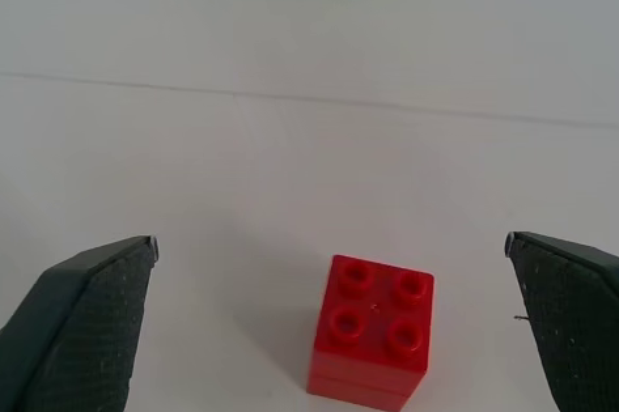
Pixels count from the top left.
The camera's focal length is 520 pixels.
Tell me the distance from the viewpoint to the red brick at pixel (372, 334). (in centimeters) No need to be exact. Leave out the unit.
15
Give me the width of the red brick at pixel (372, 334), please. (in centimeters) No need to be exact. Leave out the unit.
3
